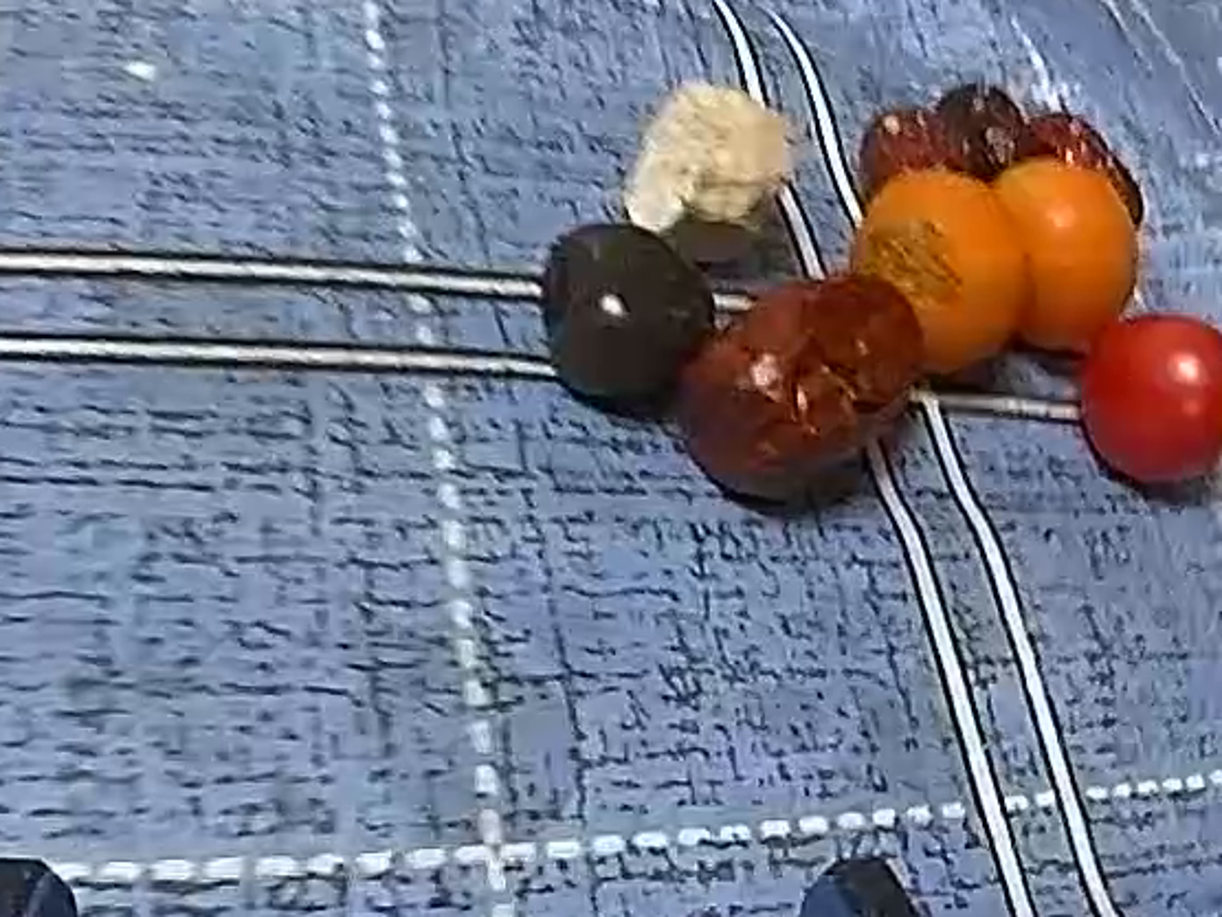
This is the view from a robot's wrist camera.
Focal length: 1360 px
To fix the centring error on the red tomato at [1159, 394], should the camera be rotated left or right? right
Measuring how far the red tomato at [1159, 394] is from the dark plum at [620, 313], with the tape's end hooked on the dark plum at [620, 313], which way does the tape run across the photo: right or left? right
